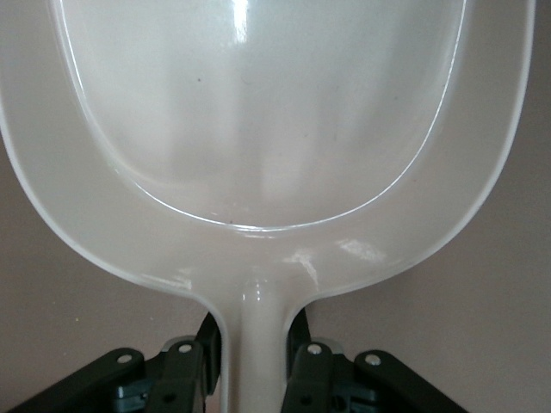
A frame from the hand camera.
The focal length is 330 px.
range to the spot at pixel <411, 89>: 182 millimetres
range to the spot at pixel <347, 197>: 193 millimetres
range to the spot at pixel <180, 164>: 193 millimetres
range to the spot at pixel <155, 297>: 221 millimetres
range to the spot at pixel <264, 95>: 184 millimetres
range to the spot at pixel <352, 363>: 115 millimetres
